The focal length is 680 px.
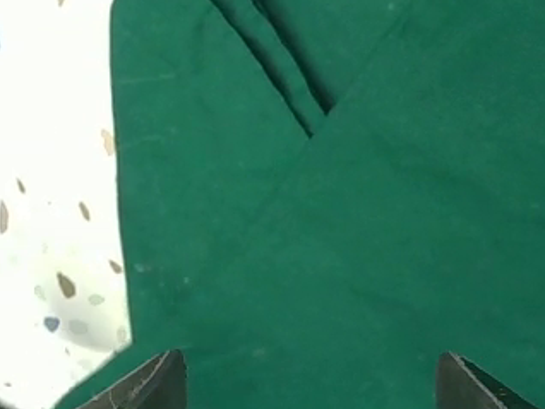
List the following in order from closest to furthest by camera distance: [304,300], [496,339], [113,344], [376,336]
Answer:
1. [496,339]
2. [376,336]
3. [304,300]
4. [113,344]

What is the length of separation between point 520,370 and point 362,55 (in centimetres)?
13.1

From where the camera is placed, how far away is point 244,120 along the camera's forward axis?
0.295 m

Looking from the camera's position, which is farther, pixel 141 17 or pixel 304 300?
pixel 141 17

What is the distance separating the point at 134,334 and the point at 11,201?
16.2 centimetres

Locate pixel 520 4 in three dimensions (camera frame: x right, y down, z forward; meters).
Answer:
(0.080, -0.065, 0.222)

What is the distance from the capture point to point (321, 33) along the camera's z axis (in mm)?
276

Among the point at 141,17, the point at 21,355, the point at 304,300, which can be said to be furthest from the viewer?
the point at 21,355

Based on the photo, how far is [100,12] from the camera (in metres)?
0.367

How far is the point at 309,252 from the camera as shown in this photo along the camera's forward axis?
28.0 centimetres

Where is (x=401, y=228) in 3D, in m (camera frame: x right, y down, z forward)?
(0.049, 0.009, 0.253)

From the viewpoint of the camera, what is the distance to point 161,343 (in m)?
0.334

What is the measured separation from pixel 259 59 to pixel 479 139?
0.100 meters

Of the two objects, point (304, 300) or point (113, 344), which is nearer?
point (304, 300)

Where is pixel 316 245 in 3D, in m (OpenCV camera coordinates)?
(0.018, 0.017, 0.278)

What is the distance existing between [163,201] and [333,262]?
96mm

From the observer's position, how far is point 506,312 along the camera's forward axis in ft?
0.739

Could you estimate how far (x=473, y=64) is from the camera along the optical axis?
0.233 m

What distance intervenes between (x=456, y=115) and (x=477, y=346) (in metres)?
0.082

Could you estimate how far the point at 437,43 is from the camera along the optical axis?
241 mm

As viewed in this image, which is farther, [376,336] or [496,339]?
[376,336]

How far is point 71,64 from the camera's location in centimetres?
39.0
